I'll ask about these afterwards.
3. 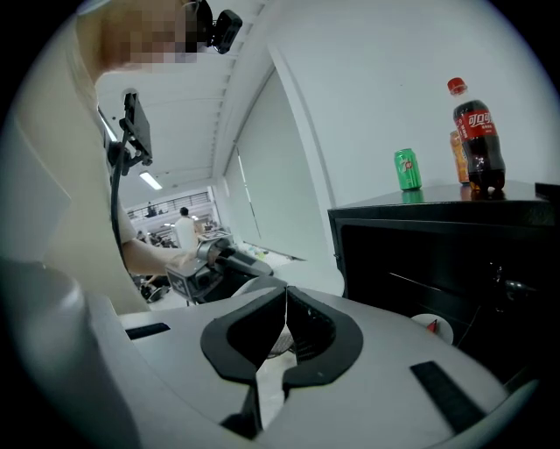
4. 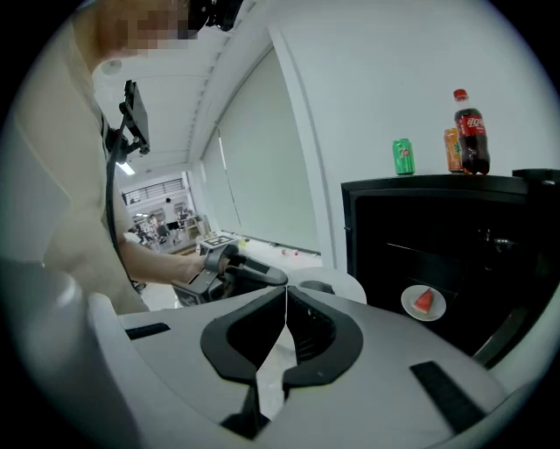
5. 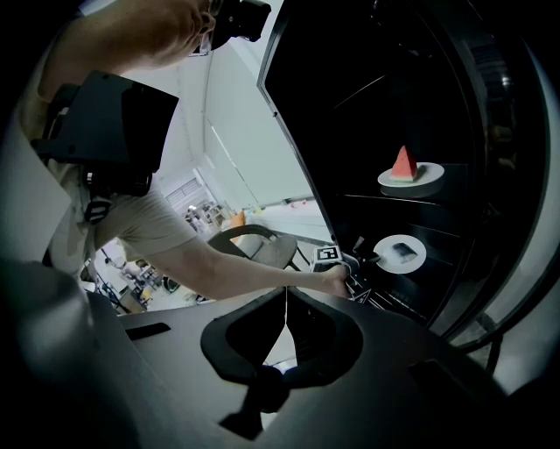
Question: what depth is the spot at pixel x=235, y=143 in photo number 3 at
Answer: 7.1 ft

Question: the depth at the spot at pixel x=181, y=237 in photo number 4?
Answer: 12.2 ft

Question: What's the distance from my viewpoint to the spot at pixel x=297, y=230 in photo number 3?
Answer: 4.6 ft

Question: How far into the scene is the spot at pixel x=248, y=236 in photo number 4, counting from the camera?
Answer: 7.1 ft

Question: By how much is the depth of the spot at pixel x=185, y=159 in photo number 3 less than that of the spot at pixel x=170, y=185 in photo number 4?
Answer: 4.6 ft

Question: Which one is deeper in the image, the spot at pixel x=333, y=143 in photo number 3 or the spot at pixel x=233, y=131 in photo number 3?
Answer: the spot at pixel x=233, y=131 in photo number 3

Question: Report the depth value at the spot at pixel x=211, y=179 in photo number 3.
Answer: 12.5 ft

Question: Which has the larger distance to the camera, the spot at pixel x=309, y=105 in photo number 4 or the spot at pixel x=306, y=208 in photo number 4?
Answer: the spot at pixel x=306, y=208 in photo number 4

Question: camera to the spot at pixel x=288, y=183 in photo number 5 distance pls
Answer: 4.9 ft

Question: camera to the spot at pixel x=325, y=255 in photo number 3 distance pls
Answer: 3.8 ft

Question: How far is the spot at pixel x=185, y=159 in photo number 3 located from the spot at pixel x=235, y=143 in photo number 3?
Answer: 4.7 ft

